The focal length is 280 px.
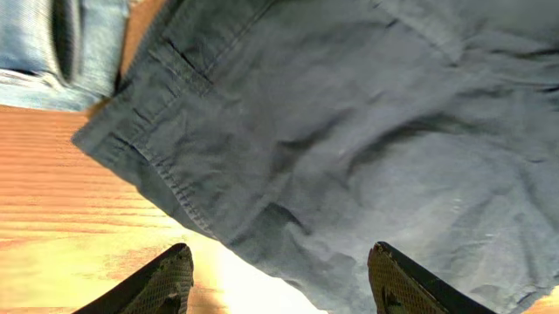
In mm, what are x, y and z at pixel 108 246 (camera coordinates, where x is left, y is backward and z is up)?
(139, -227, -72)

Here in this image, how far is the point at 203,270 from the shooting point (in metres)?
0.249

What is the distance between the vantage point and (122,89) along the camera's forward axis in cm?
19.4

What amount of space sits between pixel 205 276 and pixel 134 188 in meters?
0.099

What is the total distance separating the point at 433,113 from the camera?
24.2 centimetres

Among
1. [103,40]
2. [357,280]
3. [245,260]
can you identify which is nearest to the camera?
[103,40]

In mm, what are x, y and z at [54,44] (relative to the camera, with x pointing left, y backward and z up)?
(116, -143, 57)

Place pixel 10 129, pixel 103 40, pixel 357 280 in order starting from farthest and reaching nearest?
pixel 357 280 > pixel 10 129 > pixel 103 40

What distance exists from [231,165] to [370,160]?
118mm

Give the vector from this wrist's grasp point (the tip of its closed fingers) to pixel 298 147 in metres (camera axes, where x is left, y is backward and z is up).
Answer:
(-0.014, -0.134, 0.041)

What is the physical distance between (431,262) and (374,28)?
0.239 metres

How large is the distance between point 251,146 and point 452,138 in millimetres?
180

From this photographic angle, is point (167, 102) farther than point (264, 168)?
No

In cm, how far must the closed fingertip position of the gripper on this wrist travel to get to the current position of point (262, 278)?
18.6

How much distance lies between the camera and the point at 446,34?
0.223m

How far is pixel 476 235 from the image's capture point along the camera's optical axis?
0.292 m

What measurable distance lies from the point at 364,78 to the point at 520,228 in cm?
24.9

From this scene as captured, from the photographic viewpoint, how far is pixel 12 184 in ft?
0.658

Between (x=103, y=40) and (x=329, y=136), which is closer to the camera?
(x=103, y=40)

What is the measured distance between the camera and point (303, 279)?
271 millimetres

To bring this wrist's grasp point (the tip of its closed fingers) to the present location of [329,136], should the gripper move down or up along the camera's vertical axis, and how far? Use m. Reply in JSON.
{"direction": "up", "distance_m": 0.051}

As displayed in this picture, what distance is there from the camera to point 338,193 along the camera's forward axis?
0.817ft

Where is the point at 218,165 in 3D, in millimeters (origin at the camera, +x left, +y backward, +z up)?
(49, -223, -6)

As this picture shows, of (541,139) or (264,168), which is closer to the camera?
(264,168)

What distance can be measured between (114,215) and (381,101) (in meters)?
0.230

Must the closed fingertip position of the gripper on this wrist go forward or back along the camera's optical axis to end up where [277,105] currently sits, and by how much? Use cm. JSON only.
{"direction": "forward", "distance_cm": 12.1}

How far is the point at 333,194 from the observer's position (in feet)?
0.814
